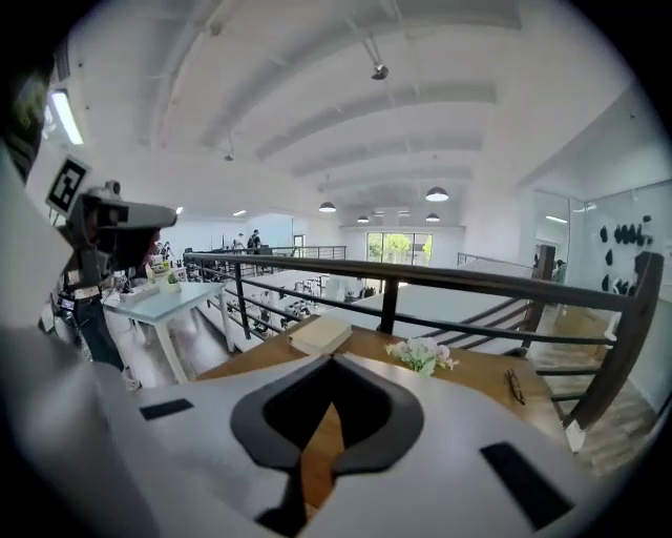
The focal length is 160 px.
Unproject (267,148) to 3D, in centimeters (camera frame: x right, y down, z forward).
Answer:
(-181.8, -332.6, 335.6)

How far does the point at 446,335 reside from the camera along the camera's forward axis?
1.76 m

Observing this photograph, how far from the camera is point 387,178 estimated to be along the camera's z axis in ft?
14.80

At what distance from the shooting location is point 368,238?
641.5 cm

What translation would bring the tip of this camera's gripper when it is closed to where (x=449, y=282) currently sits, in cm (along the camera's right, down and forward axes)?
(43.6, -2.4, 41.8)

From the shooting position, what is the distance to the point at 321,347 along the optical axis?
18.80 inches

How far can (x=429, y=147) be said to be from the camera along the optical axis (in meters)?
2.86

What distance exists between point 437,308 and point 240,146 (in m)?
5.36

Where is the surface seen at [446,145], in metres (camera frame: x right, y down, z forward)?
(2.561, -2.987, 2.623)

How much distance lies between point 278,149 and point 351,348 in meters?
4.64

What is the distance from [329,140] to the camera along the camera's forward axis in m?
3.21

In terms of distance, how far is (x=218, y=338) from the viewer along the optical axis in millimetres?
1610

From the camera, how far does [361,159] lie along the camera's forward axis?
371.5 cm

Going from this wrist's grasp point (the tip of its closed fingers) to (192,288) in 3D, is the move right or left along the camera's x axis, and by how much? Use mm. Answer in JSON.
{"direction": "left", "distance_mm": 1281}

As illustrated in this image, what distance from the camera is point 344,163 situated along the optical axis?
3.97 meters

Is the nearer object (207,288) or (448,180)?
(207,288)

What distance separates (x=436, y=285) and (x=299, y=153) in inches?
191.95

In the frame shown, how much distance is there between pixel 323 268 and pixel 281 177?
525.0cm

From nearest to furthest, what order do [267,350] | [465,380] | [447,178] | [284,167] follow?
[465,380] → [267,350] → [447,178] → [284,167]

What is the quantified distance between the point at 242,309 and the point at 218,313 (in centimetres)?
105.1

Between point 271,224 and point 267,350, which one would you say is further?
point 271,224

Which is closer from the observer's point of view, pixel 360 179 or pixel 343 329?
pixel 343 329

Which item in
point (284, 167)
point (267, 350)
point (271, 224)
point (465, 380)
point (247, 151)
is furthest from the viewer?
point (271, 224)

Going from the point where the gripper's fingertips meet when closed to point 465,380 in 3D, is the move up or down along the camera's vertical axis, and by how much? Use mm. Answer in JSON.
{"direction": "down", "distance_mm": 252}

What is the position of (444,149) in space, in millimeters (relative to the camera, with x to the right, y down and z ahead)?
(2531, -2912, 2703)

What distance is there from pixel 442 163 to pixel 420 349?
5.24 metres

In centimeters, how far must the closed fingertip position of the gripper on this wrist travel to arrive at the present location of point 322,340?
44.4
